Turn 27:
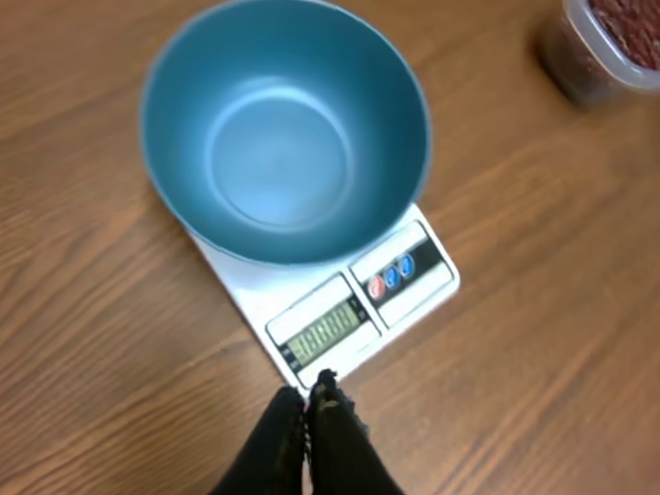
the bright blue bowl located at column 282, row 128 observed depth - 33.1 centimetres
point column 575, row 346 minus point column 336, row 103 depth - 5.1 centimetres
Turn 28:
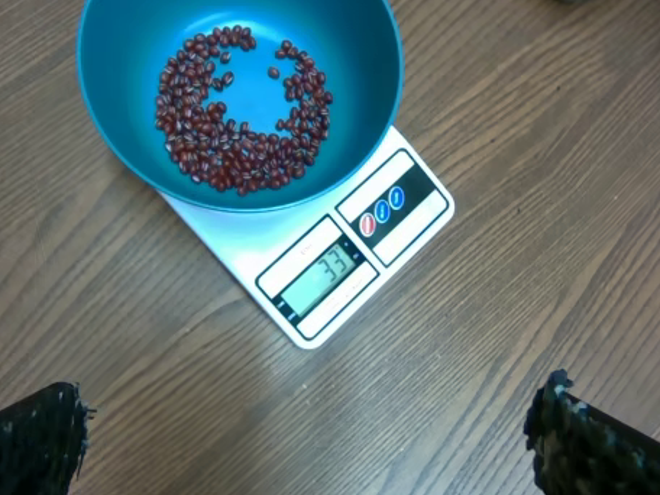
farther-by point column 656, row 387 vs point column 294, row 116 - 6.4 centimetres
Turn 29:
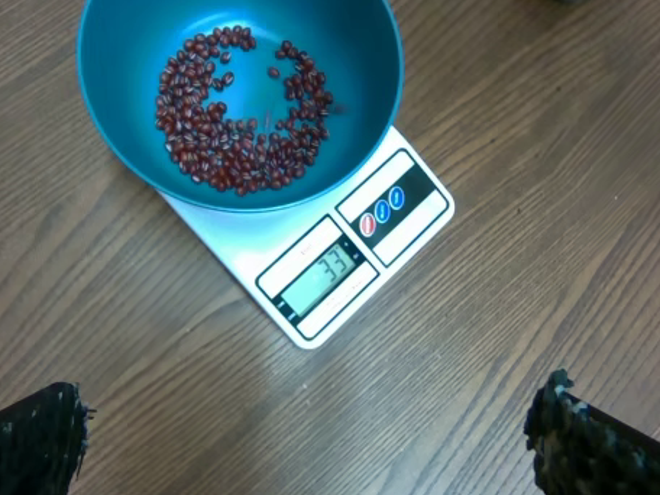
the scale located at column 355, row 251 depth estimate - 32.1 centimetres
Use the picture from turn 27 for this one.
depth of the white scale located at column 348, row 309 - 33.7 centimetres
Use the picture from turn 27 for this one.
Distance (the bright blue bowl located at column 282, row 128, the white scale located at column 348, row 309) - 13.6 centimetres
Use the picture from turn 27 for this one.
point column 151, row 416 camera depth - 31.5 centimetres
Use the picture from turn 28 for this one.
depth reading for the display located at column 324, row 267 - 31.5 centimetres
